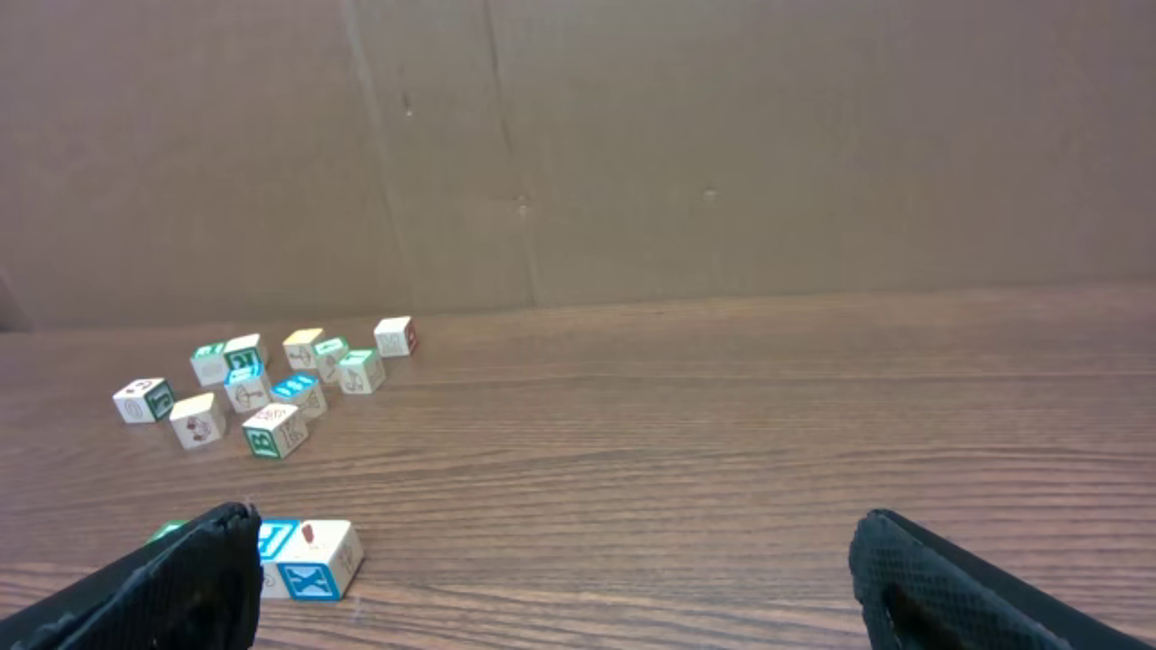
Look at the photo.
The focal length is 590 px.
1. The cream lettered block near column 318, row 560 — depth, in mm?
311 mm
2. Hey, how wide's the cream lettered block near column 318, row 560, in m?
0.045 m
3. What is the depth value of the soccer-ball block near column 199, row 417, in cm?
47.4 cm
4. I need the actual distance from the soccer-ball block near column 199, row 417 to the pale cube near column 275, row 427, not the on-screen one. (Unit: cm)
8.6 cm
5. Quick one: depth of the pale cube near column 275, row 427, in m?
0.440 m
